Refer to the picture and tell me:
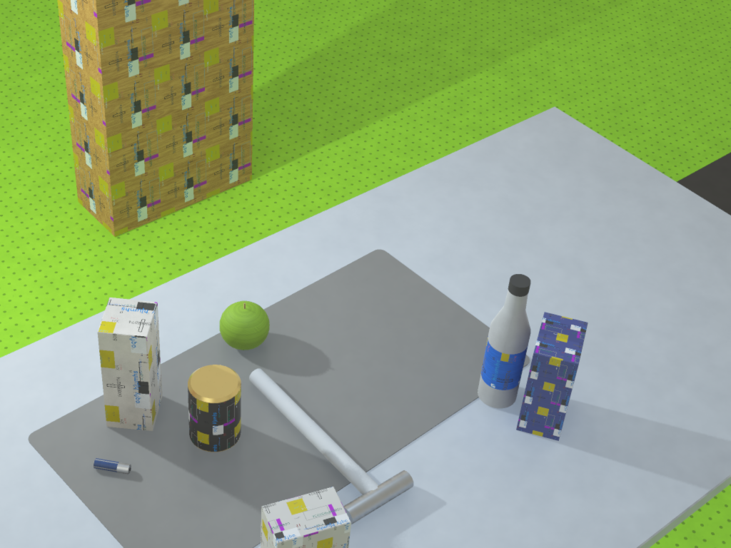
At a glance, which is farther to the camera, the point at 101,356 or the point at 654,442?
the point at 654,442

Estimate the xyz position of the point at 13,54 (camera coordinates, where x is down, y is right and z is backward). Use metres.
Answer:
(-0.721, -1.154, -3.972)

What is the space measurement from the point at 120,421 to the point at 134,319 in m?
0.178

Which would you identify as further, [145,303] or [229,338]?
[229,338]

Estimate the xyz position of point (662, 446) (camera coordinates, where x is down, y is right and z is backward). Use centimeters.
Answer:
(25.7, 44.2, -180.4)

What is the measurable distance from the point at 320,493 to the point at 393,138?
7.831ft

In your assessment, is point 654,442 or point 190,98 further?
point 190,98

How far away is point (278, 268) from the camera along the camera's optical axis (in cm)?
205.0

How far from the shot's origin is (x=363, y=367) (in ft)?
6.178

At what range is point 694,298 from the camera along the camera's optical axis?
2.069 m

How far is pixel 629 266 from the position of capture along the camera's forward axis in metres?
2.123

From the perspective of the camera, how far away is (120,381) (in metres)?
1.688

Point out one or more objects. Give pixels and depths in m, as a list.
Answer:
- hammer (335, 453): 1.713 m
- bottle (506, 347): 1.754 m

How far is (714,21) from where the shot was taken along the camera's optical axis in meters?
4.504

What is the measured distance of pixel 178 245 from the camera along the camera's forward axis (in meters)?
3.289

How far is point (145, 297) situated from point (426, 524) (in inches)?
24.39

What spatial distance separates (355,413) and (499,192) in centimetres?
64.0

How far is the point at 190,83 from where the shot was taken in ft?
10.400
